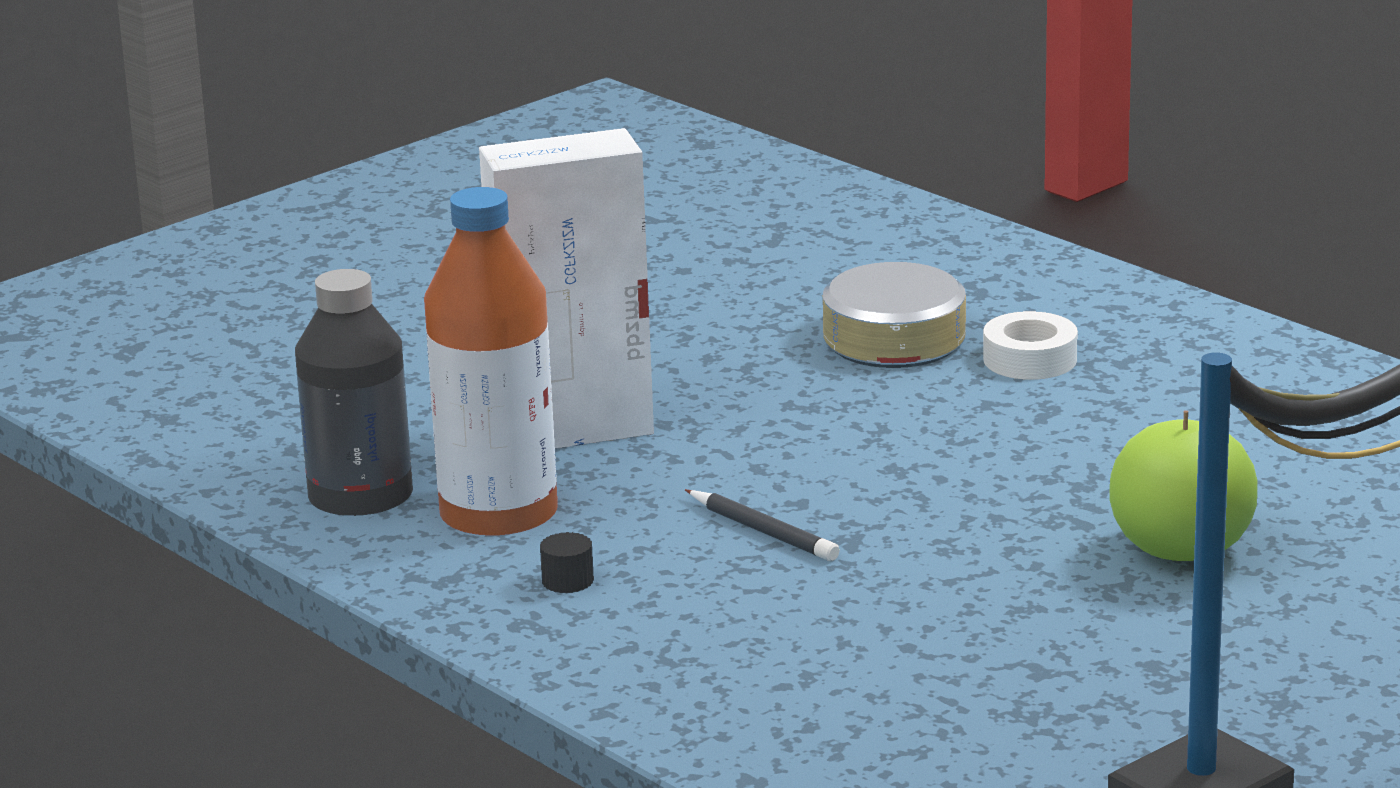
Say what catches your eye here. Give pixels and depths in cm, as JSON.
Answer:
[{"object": "bottle", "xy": [352, 401], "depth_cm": 182.6}, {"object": "pen", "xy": [768, 525], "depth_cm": 181.3}]

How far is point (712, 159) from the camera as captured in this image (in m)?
2.32

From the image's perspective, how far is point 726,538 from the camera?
5.964ft

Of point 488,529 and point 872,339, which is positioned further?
point 872,339

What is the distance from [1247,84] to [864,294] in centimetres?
252.1

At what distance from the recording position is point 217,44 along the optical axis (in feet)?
15.44

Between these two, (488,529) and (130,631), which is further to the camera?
(130,631)

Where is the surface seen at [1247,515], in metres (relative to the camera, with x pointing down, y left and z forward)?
(0.063, -0.282, 1.755)

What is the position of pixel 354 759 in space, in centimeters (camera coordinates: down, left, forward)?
(32.1, 30.3, 298.5)

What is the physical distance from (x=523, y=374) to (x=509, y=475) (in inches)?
2.28

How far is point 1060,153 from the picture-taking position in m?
4.08

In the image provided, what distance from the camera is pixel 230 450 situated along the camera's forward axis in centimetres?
193.3

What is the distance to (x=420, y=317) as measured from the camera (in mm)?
2093

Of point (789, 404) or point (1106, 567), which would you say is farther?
point (789, 404)

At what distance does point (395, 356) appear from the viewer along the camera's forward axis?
1.83 meters

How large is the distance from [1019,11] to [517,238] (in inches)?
116.12

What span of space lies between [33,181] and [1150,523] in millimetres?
2751

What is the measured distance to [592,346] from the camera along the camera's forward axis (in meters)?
1.90
